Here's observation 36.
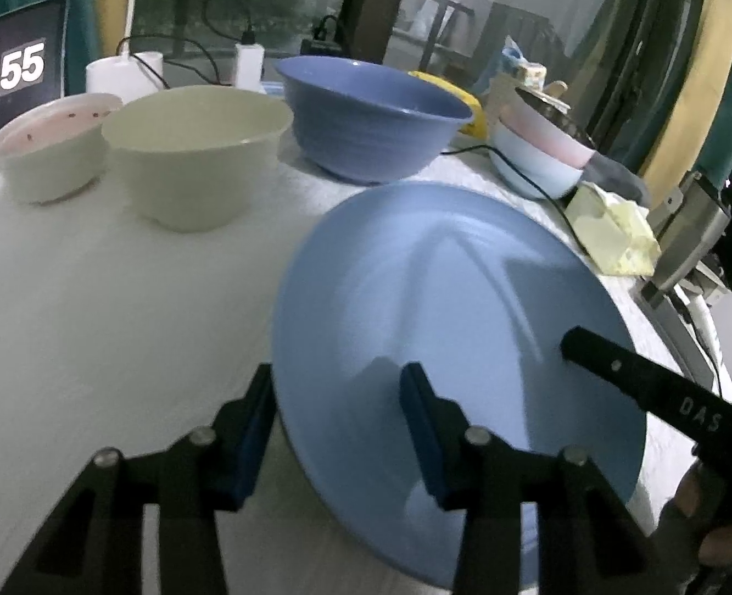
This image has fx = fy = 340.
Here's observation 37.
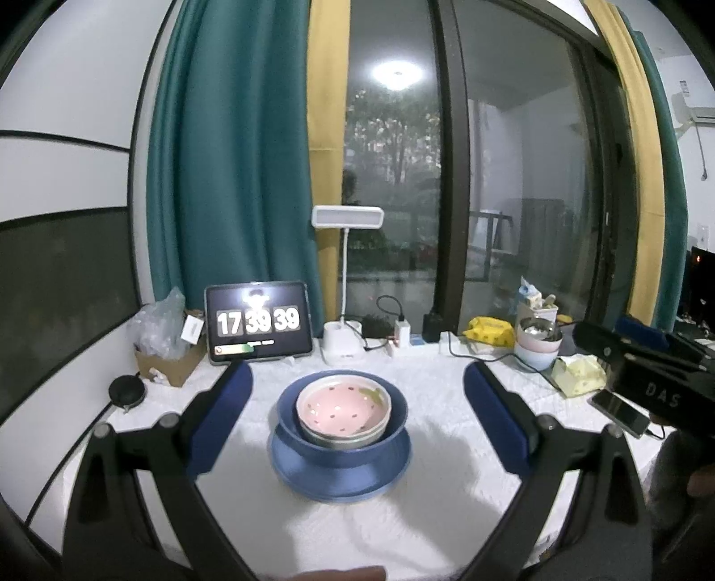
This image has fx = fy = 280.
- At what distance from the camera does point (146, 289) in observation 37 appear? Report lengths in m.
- approximately 0.521 metres
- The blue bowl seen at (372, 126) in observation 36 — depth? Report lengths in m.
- approximately 0.197 metres
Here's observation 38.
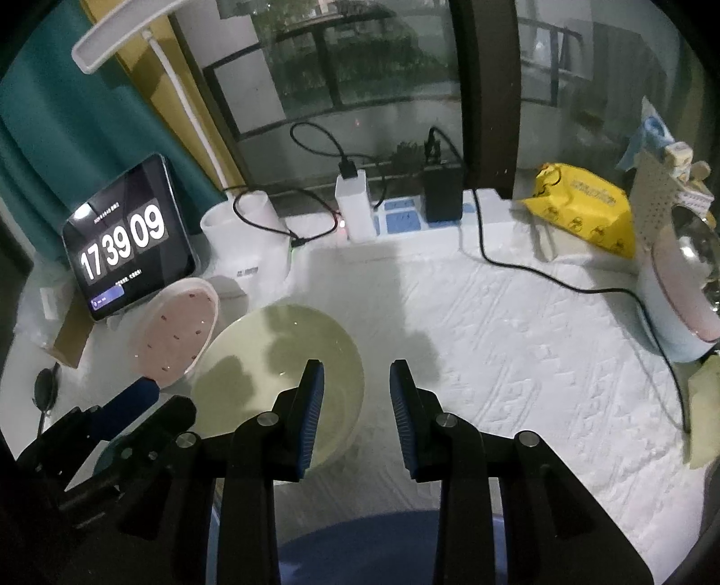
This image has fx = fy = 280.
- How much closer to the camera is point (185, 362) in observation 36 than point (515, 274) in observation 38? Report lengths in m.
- 0.103 metres
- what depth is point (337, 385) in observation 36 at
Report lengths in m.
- approximately 0.112 metres
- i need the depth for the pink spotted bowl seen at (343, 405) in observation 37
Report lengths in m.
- approximately 0.374 metres
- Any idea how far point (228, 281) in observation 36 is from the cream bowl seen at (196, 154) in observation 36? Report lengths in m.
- approximately 0.069 metres
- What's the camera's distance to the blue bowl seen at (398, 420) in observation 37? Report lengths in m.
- approximately 0.310 metres
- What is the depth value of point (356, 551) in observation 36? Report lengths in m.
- approximately 0.102 metres
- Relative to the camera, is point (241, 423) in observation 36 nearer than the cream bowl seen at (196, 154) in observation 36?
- yes
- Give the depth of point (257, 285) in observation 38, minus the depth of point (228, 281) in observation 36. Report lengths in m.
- 0.123 metres
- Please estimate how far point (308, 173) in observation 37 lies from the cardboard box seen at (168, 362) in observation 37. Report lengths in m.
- approximately 0.482 metres
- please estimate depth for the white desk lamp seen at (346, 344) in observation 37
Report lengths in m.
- approximately 0.640 metres
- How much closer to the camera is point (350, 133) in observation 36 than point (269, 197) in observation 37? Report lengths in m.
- 0.378 metres
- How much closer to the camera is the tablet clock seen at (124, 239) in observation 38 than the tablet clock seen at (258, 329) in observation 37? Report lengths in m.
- 0.314 metres
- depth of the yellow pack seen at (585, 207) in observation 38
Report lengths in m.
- approximately 0.191 metres
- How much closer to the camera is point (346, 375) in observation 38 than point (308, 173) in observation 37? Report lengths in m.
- 0.382 metres
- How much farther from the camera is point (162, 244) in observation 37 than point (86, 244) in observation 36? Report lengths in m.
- 0.383 metres
